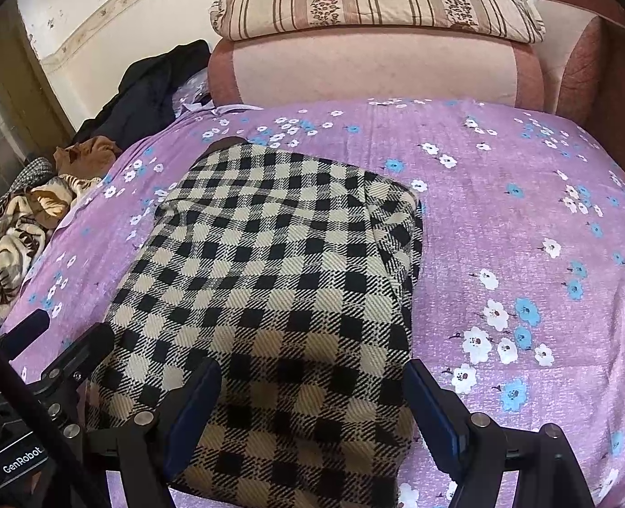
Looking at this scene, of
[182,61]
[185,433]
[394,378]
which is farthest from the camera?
[182,61]

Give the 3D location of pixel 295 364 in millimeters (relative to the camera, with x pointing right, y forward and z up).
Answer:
(-8, 130, -54)

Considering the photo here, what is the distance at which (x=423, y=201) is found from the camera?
0.889ft

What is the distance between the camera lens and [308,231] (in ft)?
0.651

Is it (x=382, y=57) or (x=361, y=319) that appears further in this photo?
(x=382, y=57)

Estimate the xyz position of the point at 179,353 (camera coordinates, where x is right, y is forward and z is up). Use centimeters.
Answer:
(-8.4, 15.3, -6.0)

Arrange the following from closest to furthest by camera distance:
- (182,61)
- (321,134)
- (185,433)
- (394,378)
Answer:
(185,433), (394,378), (321,134), (182,61)

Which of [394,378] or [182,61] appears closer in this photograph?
[394,378]

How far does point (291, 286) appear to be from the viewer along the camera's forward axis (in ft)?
0.535

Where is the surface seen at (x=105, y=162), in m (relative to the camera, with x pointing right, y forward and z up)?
(-0.506, 0.526, 0.244)

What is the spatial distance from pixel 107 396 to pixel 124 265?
0.683 ft

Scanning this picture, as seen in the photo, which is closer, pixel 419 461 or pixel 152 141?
pixel 419 461

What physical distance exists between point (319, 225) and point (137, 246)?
0.829 ft

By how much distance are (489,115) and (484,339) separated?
46.4 cm

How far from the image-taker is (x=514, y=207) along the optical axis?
0.253 meters

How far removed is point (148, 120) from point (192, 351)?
63.5 centimetres

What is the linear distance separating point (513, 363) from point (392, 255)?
0.121 m

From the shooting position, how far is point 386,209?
0.205 m

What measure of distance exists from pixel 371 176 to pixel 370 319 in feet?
0.445

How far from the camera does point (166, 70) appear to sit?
0.636 meters

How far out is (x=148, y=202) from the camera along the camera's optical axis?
1.236 ft

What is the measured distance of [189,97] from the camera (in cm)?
62.1

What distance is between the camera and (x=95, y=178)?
49.0 centimetres
